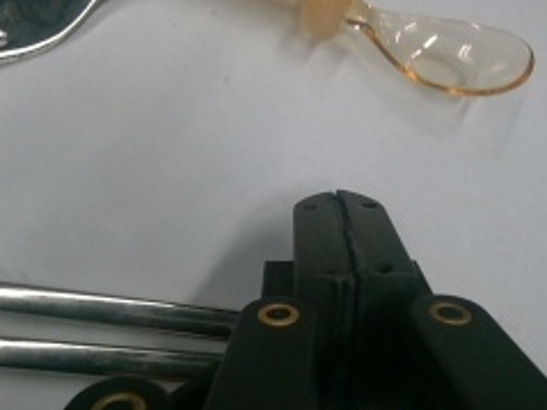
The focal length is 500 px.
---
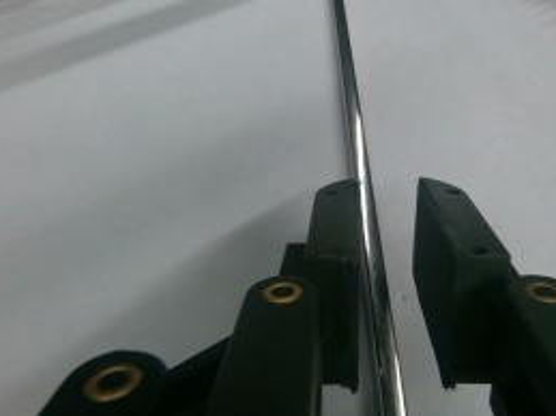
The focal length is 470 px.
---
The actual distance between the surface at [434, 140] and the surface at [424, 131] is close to 4 mm.
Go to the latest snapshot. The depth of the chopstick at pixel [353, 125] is 139 mm.
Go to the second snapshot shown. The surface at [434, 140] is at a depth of 138 mm.
